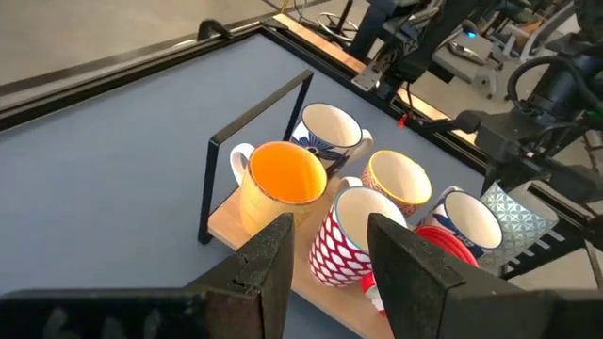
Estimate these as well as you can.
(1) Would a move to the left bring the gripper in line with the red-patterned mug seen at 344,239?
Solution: no
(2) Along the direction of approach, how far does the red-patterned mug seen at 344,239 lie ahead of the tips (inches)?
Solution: 6.2
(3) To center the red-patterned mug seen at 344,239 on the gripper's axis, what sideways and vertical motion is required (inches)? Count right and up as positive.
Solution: [1.1, -4.1]
